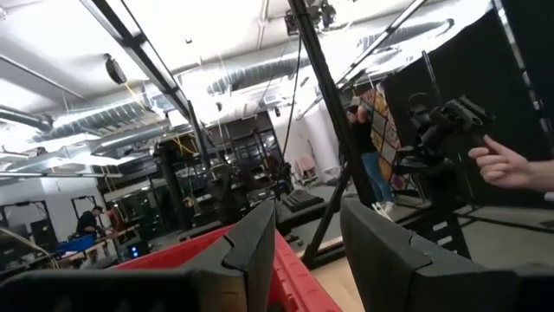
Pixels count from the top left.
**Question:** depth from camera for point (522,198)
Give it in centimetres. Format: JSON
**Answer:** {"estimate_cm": 246.0}

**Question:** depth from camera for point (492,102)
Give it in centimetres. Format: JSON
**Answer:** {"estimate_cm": 236.7}

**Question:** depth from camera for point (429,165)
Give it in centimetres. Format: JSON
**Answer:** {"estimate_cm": 84.8}

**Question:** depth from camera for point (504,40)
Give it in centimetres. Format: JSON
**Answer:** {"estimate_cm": 215.0}

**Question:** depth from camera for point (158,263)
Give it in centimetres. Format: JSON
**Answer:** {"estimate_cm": 57.6}

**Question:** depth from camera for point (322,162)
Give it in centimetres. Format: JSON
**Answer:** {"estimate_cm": 540.4}

